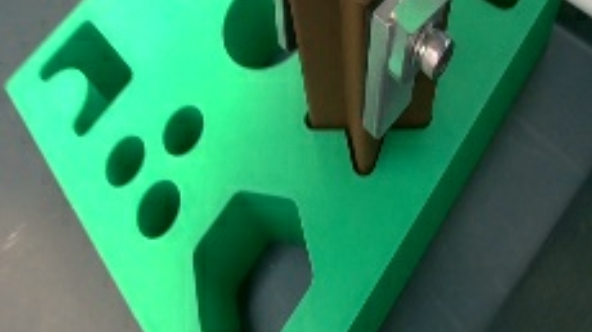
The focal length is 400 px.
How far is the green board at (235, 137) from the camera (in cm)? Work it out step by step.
Real size ≈ 22.7 cm
Edge pixels: (55, 30), (424, 251)
Size in the image = √((424 − 55)² + (251 − 30)²) = 430 px
Depth = focal length × real size ÷ size in the image = 400 × 22.7 ÷ 430 = 21.1 cm
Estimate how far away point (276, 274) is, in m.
0.21
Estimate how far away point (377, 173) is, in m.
0.16
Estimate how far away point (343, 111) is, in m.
0.16
